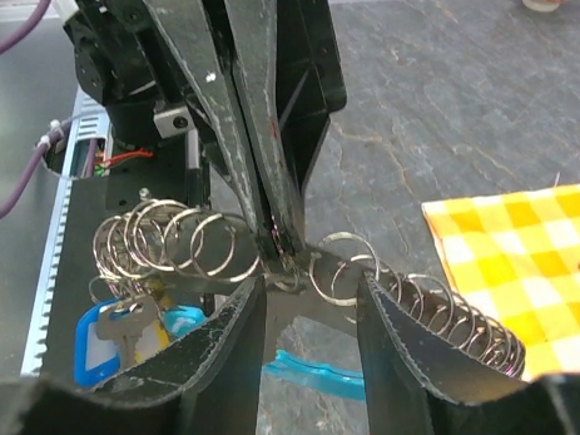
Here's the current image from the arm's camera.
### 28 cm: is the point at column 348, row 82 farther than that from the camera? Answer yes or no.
Yes

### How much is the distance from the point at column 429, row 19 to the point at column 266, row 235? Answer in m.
About 0.589 m apart.

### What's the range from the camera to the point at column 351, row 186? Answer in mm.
It's about 450 mm away.

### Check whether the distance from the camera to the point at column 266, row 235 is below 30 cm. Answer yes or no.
Yes

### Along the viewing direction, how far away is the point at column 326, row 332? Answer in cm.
Looks like 35.9 cm.

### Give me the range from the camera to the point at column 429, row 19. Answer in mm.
Depth: 631 mm.

